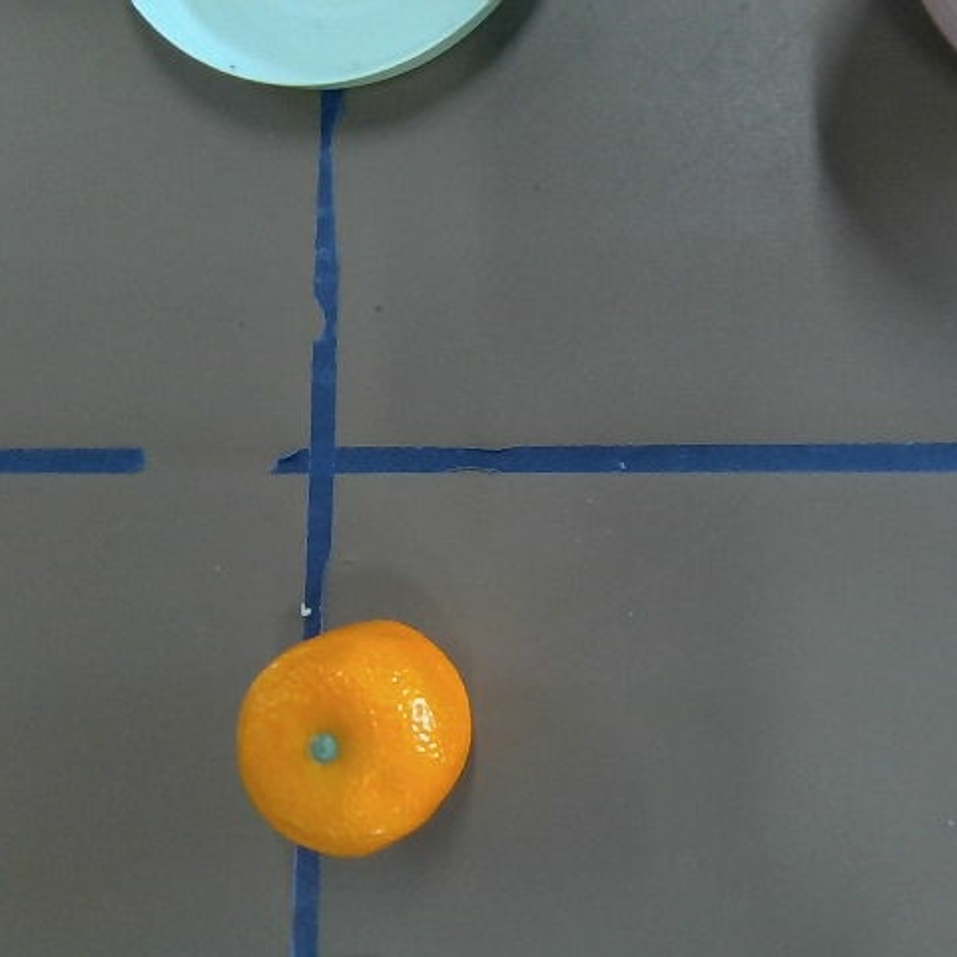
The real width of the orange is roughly 76 mm.
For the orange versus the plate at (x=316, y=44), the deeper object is the plate.
